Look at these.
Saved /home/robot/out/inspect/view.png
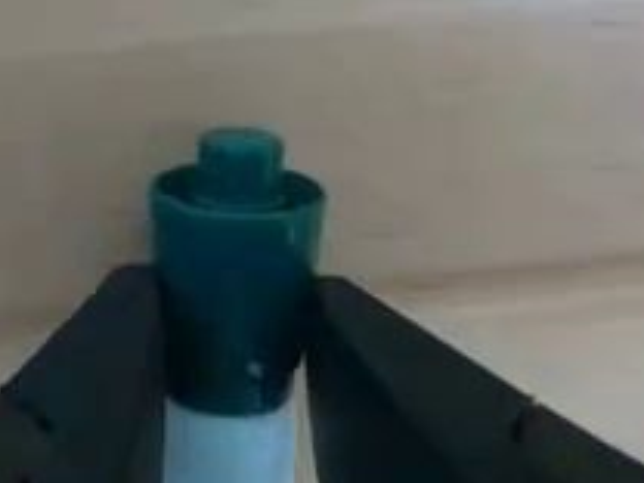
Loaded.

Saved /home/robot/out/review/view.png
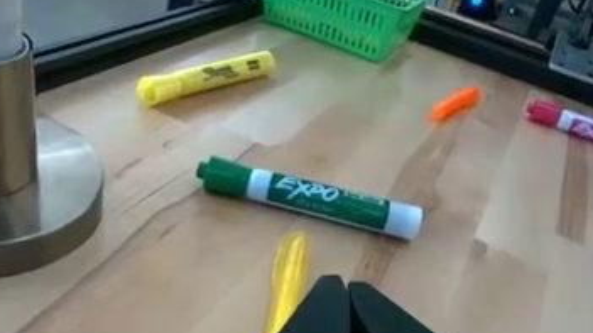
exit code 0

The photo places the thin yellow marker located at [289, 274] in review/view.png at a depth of 0.24 m.
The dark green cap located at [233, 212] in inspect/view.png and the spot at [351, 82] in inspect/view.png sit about 0.02 m from each other.
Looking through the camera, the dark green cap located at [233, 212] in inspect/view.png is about 0.09 m away.
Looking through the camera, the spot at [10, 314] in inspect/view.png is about 0.10 m away.
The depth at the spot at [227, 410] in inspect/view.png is 0.10 m.
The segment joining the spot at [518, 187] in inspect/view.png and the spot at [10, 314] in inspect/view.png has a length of 0.05 m.
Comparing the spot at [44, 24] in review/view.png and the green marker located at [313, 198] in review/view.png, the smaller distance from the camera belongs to the green marker located at [313, 198] in review/view.png.
